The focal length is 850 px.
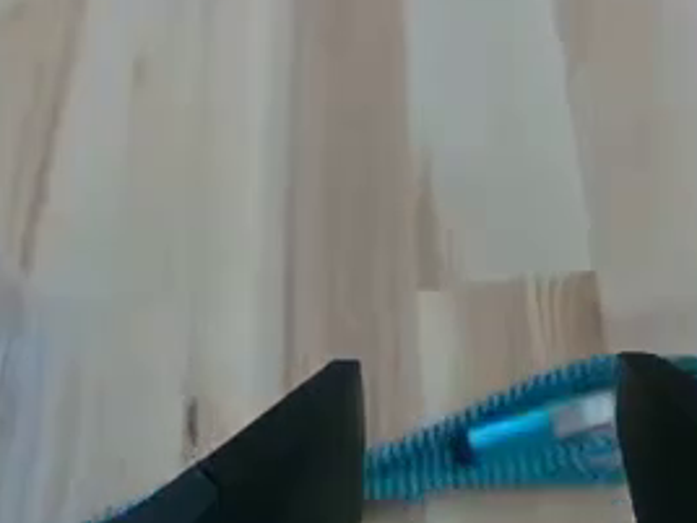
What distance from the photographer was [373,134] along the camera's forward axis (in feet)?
0.75

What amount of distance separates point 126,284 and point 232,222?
0.108 feet

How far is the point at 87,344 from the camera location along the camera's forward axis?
226mm

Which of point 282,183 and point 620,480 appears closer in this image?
point 620,480

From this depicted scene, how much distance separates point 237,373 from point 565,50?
0.12 metres

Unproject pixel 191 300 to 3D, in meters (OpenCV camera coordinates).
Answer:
(-0.040, 0.010, 0.223)

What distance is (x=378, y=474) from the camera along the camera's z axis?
0.18 m

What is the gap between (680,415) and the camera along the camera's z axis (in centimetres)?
8.3

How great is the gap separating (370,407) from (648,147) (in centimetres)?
9.4

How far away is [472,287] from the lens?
20.3 centimetres

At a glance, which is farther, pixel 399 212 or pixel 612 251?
pixel 399 212

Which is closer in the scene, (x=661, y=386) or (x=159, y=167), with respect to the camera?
(x=661, y=386)

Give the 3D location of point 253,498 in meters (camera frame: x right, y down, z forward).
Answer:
(-0.007, 0.019, 0.068)

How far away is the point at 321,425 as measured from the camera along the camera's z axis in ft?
0.28

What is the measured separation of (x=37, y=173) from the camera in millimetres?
257

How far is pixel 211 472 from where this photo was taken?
0.07 metres

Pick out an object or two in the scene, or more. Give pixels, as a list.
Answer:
- teal cable [521, 433]

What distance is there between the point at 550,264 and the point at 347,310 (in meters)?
0.05
